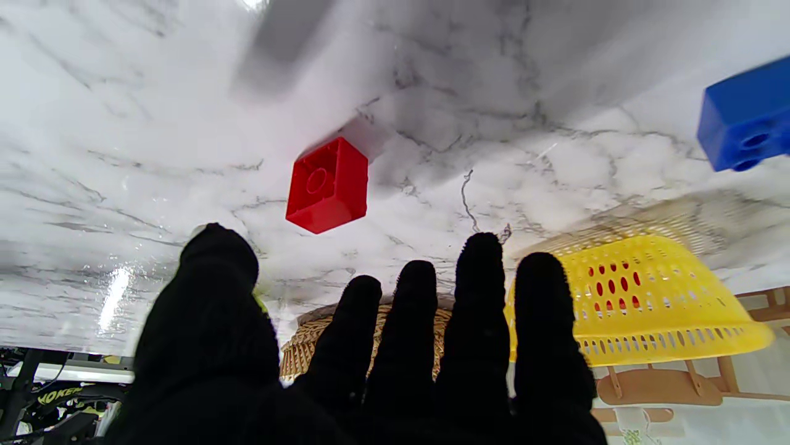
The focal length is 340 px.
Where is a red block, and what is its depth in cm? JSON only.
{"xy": [328, 196], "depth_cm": 14.8}
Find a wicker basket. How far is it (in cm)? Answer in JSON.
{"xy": [300, 347], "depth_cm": 42.2}
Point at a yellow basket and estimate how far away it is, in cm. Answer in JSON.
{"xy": [659, 313], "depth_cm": 18.2}
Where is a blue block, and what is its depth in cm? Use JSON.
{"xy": [744, 119], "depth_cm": 11.3}
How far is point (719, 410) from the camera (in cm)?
53.1
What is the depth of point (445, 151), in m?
0.16
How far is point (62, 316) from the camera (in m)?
0.46
